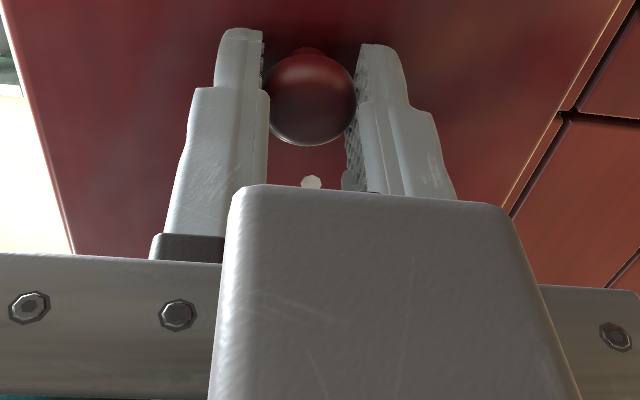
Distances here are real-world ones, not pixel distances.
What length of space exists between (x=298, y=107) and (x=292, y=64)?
0.011 m

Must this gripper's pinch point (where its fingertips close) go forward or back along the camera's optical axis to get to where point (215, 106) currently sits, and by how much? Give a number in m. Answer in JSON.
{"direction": "back", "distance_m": 0.039}

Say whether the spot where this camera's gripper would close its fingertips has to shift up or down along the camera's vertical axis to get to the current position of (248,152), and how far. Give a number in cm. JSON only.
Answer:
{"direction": "down", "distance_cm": 2.5}

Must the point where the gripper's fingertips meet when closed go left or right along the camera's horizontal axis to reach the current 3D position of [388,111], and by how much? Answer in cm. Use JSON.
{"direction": "right", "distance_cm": 2.0}

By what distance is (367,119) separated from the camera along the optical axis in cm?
12.3

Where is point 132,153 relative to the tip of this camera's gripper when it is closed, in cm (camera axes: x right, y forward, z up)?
(-5.7, 2.1, -1.9)

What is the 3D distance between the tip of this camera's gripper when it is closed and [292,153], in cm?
3.1

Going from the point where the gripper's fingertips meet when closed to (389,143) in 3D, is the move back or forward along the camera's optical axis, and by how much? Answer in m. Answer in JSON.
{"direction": "back", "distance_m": 0.038}

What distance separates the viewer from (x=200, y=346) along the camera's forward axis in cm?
6.6

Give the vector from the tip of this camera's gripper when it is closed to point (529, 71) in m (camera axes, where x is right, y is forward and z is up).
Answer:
(0.066, 0.004, 0.003)

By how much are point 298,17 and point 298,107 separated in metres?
0.026

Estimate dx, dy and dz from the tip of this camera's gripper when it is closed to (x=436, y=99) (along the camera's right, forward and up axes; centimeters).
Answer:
(4.0, 1.0, -0.4)

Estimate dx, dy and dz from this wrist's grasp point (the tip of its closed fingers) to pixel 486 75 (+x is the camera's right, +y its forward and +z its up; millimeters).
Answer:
(53, 4, 2)

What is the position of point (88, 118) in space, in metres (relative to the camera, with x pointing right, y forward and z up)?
(-0.071, 0.165, 0.025)

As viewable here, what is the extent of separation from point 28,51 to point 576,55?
0.154m

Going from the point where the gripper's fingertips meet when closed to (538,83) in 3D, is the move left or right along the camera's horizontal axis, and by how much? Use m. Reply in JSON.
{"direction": "right", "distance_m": 0.070}

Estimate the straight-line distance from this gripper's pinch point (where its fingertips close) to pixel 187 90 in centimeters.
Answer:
3.5

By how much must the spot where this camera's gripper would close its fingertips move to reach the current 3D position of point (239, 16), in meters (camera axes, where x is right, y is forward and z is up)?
(-0.017, -0.011, 0.014)

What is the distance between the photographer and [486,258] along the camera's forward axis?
54mm

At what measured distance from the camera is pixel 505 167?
186 mm
